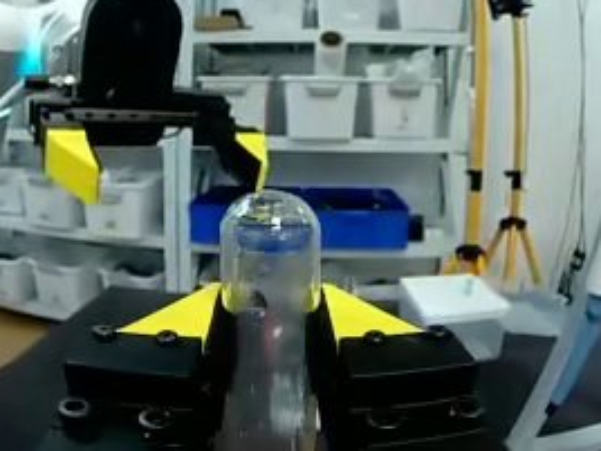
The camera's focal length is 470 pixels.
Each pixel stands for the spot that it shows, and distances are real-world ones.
Q1. Give me the direct distance from the point at (1, 339) to the point at (380, 283).
A1. 176 centimetres

Q2. Tell me the distance from the viewpoint to the point at (380, 283).
A2. It's roughly 215 centimetres from the lens.

Q3. which is nearer, the point at (557, 227) or the point at (409, 133)
A3. The point at (409, 133) sits closer.

Q4. Work out how far the point at (14, 196) is from the camera's viewpoint.
A4. 195 centimetres, roughly.

Q5. Give me the depth of the point at (568, 247).
A5. Estimated at 235 centimetres.

Q6. Which is at a greater distance from the camera, the point at (552, 106) or the point at (1, 339)?
A6. Farther: the point at (552, 106)

